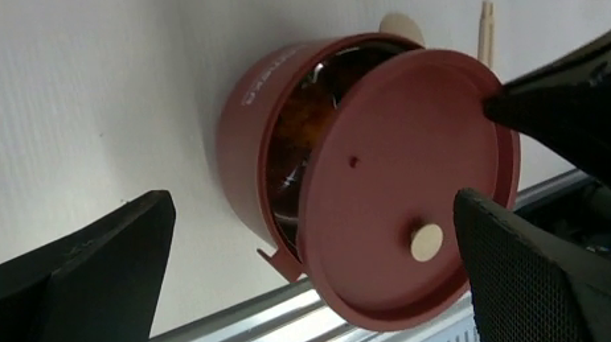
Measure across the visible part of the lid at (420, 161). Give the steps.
Real span ≈ 14.3 cm
Endpoints: (339, 313), (475, 59)
Apparent span = √((475 − 339)² + (313 − 59)²) = 288 px
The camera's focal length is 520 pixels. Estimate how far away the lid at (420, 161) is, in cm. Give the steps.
Depth = focal length × real span ÷ apparent span = 520 × 14.3 ÷ 288 = 25.8 cm
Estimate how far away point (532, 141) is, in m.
0.490
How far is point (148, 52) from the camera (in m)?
0.316
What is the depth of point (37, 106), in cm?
29.1
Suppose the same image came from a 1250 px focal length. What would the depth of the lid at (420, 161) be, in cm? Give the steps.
Depth = focal length × real span ÷ apparent span = 1250 × 14.3 ÷ 288 = 62.1 cm
